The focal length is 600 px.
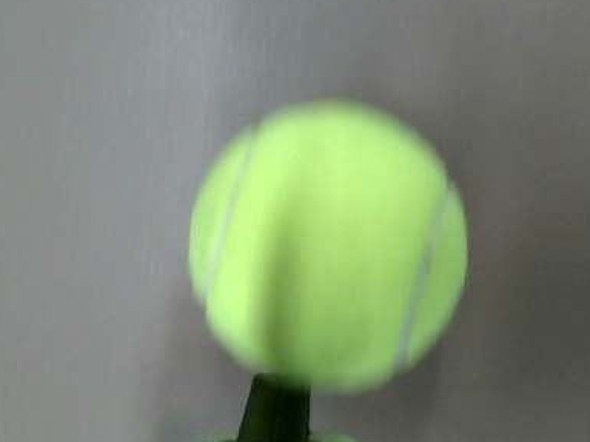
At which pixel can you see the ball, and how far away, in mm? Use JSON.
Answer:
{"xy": [328, 248], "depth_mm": 129}

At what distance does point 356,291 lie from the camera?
130 mm

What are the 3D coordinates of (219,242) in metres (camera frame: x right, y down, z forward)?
(-0.017, 0.005, 0.134)

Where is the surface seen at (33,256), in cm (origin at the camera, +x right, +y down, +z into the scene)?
(-7.8, 1.0, 18.0)

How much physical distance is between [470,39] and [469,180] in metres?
0.040

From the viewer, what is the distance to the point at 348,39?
0.547ft

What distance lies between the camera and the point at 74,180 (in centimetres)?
17.7

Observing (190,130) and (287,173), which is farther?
(190,130)

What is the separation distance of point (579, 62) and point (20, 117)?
6.39 inches

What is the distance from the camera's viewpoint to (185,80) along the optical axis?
0.171m

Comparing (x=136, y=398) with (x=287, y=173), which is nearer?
(x=287, y=173)

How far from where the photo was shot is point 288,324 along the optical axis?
130 millimetres

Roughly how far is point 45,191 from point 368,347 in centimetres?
10.7

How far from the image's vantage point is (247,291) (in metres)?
0.131

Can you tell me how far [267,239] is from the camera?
0.130 meters

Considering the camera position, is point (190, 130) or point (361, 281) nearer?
point (361, 281)

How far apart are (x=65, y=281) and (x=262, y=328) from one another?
7.9 centimetres

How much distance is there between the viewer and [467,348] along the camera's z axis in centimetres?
17.7
